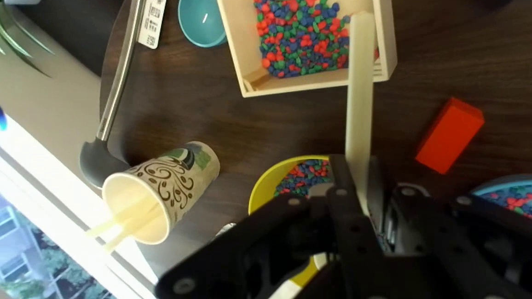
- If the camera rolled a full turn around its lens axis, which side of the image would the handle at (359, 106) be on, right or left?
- Right
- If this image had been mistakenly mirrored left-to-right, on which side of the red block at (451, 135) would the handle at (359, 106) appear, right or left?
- Right
